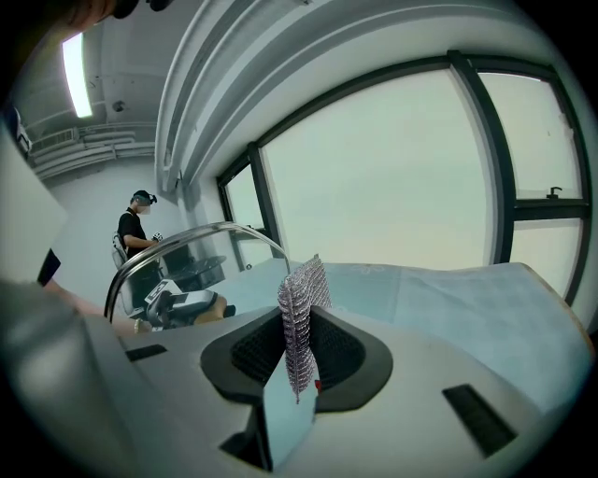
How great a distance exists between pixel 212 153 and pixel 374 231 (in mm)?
1645

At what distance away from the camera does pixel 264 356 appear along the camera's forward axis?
0.230 ft

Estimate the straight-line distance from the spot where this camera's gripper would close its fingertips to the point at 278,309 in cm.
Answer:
1.7

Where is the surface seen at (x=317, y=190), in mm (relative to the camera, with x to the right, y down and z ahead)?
(138, -354, 1008)

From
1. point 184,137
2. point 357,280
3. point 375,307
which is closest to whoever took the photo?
point 375,307

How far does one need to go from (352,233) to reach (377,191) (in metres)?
0.32

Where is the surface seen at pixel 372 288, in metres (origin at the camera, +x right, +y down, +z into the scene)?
(0.247, 0.166, 0.427)

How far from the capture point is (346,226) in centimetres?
94.2

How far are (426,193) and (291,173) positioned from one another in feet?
3.13

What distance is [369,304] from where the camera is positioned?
0.36 metres

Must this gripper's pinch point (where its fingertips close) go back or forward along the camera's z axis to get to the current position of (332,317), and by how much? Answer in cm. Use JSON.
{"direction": "back", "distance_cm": 2.9}

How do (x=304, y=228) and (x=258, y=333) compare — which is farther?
(x=304, y=228)

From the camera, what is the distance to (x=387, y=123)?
1.928ft

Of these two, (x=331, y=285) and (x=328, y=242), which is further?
(x=328, y=242)

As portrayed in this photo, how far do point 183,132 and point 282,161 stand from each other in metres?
0.98

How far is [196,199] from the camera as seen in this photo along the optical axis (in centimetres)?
181.4

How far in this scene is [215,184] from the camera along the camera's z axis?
5.792 ft

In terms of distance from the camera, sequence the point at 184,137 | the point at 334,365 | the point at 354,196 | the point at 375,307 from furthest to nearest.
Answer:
the point at 184,137
the point at 354,196
the point at 375,307
the point at 334,365

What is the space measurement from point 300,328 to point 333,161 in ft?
3.29

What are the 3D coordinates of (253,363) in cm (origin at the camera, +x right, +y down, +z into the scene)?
(-2.5, 6.9, 6.1)

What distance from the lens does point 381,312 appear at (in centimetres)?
31.5

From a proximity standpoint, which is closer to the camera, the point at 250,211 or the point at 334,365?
the point at 334,365

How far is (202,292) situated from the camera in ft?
0.61

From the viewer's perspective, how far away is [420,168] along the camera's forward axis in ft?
1.84

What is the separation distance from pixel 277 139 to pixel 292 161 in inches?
10.97

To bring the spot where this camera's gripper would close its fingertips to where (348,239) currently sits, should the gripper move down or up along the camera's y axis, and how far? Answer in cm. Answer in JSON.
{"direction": "up", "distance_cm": 4.7}

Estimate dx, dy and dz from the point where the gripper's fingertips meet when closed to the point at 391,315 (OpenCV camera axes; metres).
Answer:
(0.243, 0.141, 0.186)
